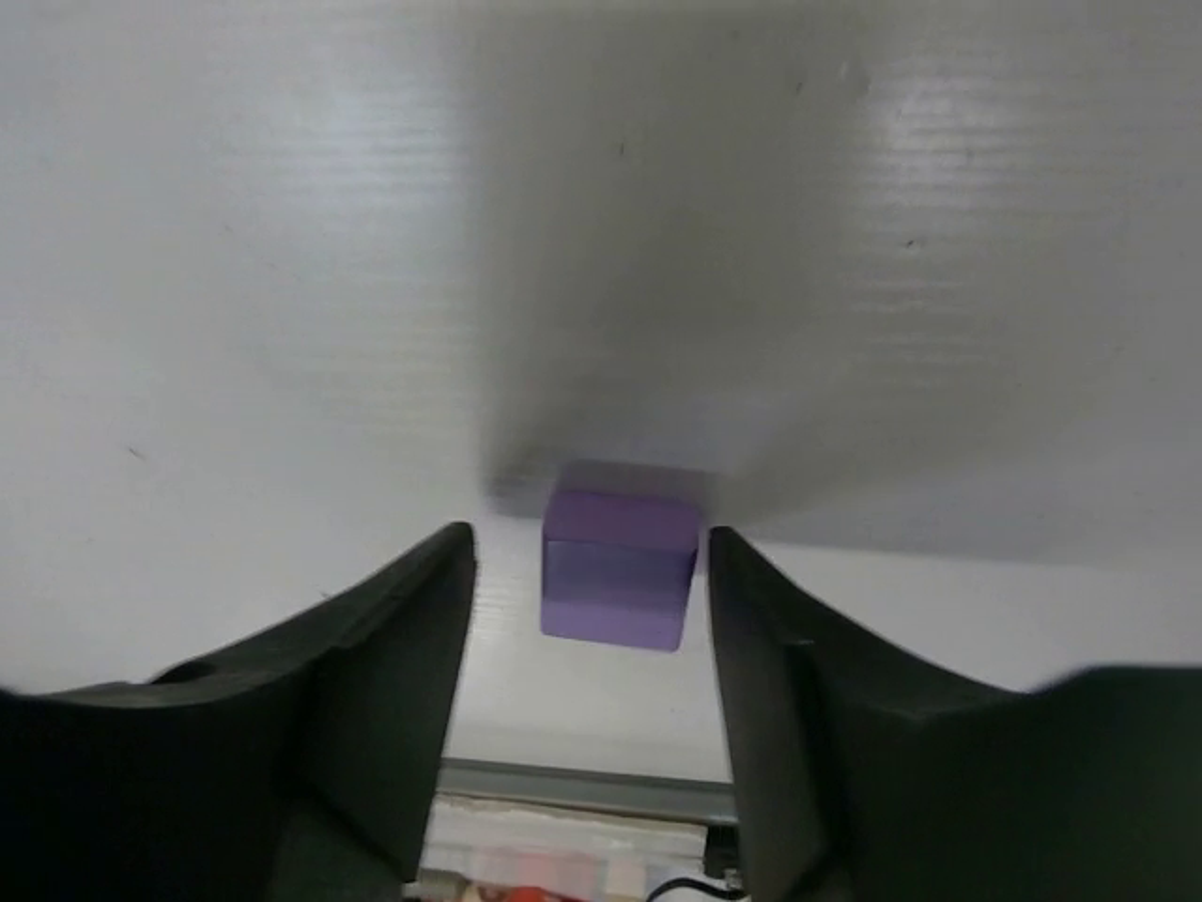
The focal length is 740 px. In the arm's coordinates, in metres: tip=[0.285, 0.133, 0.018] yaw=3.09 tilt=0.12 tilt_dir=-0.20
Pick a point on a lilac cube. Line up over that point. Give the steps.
Lilac cube: at (620, 553)
Going straight down, the gripper lands at: (588, 540)
Gap right in the image ≈ 0.008 m
Gap up in the image ≈ 0.007 m
Image right, in the arm's axes = (cos(yaw), sin(yaw)) = (cos(3.09), sin(3.09)) = (-0.999, 0.052)
Image up, in the arm's axes = (-sin(yaw), cos(yaw)) = (-0.052, -0.999)
Move = gap right * image right + gap up * image up = 0.008 * (-0.999, 0.052) + 0.007 * (-0.052, -0.999) = (-0.008, -0.007) m
New position = tip + move = (0.285, 0.133) + (-0.008, -0.007) = (0.277, 0.126) m
Length of the move = sqrt((-0.008)^2 + (-0.007)^2) = 0.011 m
Lined up before the move (within 0.02 m)? 0.011 < 0.02, so yes
